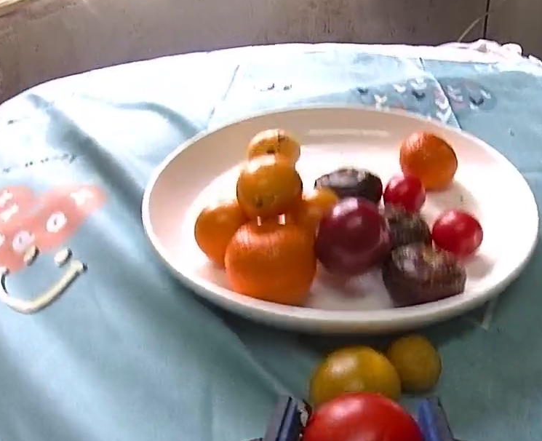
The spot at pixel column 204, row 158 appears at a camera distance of 34.2 cm.
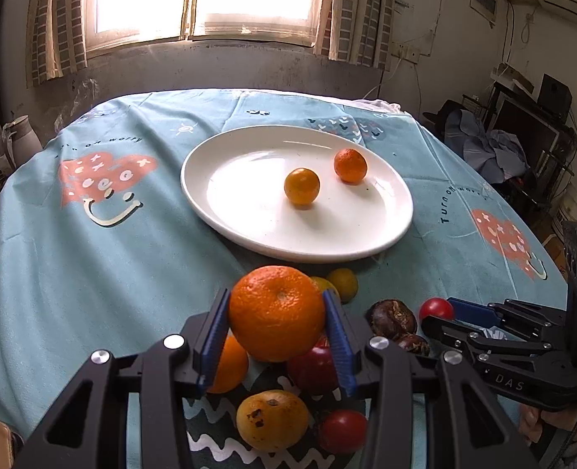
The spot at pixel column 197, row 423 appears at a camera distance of 11.7 cm.
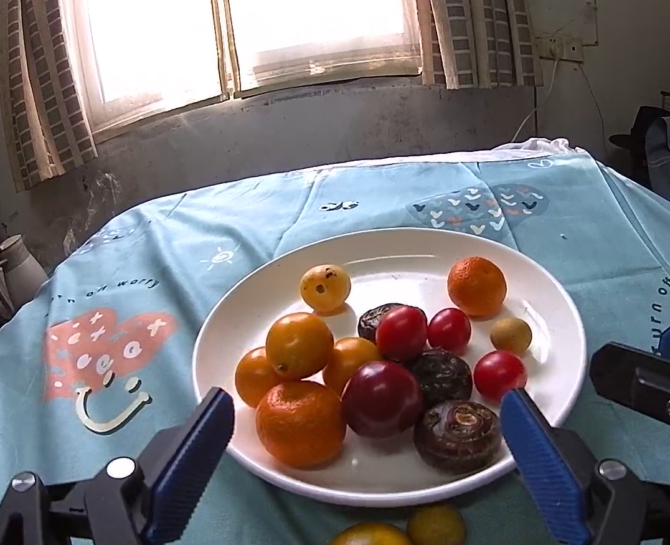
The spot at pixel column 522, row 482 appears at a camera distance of 15.5 cm.
